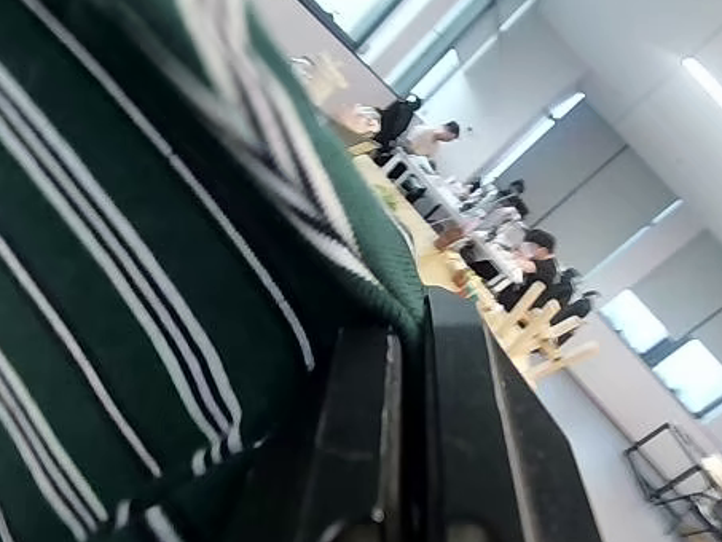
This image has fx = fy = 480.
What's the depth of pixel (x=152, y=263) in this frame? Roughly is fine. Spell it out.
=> ten centimetres
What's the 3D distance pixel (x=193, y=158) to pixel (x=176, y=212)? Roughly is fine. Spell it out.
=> one centimetre
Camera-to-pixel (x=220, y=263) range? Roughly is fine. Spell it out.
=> nine centimetres
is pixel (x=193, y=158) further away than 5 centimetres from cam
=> yep
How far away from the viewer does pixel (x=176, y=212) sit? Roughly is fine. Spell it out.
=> nine centimetres
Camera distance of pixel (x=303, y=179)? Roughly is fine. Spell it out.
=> nine centimetres
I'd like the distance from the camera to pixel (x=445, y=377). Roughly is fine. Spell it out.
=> seven centimetres
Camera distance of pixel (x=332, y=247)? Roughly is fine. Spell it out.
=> eight centimetres
